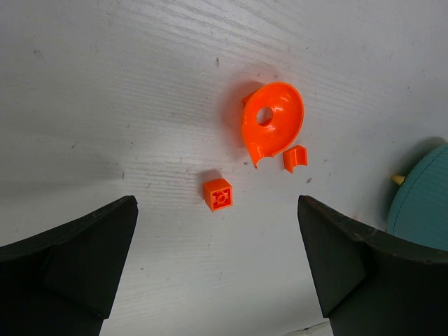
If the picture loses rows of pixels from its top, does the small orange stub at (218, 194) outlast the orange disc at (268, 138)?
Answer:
yes
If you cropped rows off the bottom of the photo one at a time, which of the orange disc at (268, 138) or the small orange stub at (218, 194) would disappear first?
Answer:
the small orange stub
